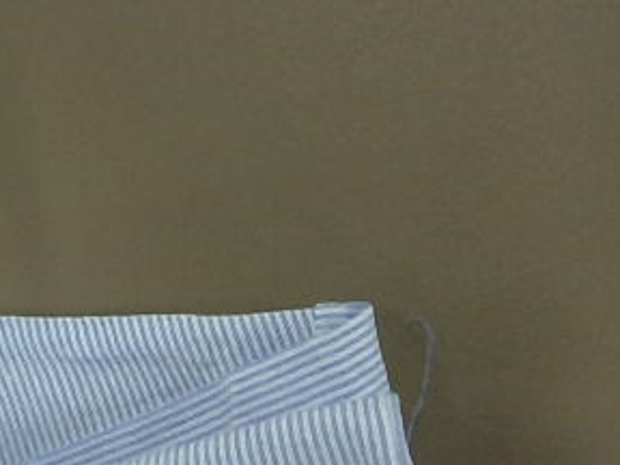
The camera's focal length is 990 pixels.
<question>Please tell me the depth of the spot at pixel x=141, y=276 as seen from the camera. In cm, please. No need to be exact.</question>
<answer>27 centimeters, roughly.</answer>
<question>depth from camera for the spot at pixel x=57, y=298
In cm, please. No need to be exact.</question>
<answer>Looks like 27 centimeters.</answer>
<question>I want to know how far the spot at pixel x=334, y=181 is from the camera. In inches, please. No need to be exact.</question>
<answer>10 inches, roughly.</answer>
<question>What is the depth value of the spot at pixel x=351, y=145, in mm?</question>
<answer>The depth is 258 millimeters.</answer>
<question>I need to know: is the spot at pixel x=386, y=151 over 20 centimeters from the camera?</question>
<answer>yes</answer>
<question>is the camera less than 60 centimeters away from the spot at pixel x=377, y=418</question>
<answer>yes</answer>
